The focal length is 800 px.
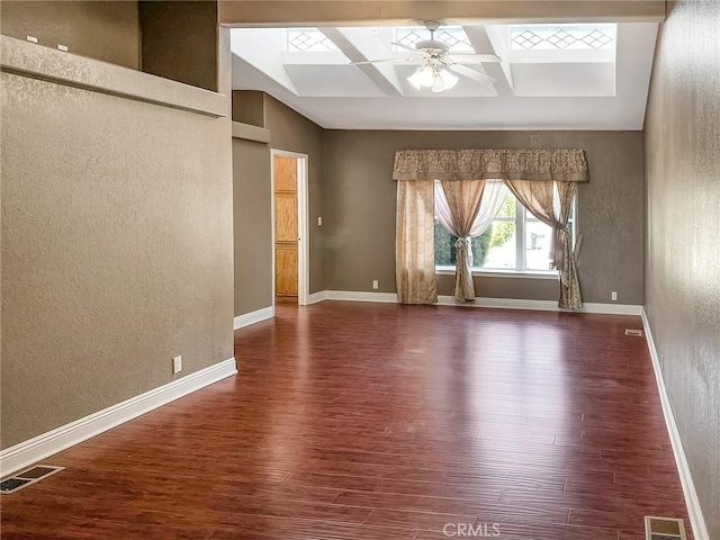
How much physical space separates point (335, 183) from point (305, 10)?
5638 mm

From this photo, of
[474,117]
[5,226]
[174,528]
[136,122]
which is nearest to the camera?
[174,528]

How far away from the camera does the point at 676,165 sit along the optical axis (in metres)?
4.52

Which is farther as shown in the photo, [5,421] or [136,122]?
[136,122]

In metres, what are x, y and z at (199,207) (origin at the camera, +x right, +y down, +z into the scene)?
(-1.24, -0.48, 6.20)

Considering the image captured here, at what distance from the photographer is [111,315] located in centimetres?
517

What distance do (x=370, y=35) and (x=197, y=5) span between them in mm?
2152

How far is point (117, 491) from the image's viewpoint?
400 cm

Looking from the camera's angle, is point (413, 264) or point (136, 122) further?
point (413, 264)

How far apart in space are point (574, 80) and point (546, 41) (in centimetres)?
62

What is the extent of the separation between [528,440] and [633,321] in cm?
553

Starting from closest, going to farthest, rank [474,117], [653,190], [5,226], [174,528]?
1. [174,528]
2. [5,226]
3. [653,190]
4. [474,117]

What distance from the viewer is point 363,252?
11719 mm

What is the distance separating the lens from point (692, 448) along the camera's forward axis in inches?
143

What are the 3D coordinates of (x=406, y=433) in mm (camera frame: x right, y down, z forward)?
(291, 1021, 4996)

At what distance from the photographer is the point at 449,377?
21.6 ft

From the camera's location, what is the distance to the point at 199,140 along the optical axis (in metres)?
6.16

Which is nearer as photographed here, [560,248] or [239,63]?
[239,63]

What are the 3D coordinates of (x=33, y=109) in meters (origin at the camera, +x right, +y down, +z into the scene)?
(-1.81, -0.89, 4.43)

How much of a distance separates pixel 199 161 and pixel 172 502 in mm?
3057

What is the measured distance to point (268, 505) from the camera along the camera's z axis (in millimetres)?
3799

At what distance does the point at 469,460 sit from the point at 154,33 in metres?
4.19

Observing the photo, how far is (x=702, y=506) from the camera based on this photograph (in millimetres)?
3221
